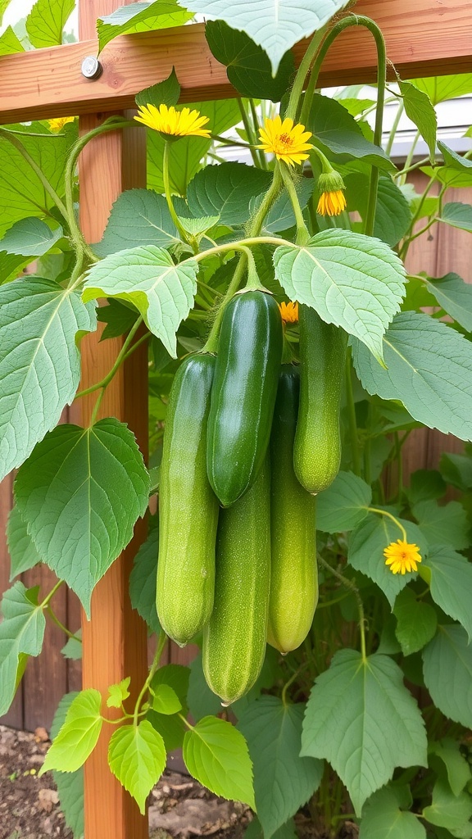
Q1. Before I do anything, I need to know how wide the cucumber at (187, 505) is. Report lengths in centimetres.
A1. About 4.8 cm across.

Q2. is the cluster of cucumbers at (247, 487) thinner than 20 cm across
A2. yep

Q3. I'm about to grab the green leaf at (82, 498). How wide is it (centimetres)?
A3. 12.9 cm or so.

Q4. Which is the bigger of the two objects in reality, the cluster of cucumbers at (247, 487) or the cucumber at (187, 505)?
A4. The cluster of cucumbers, in real size.

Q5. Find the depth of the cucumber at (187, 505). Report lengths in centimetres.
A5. Roughly 62.4 cm from the viewpoint.

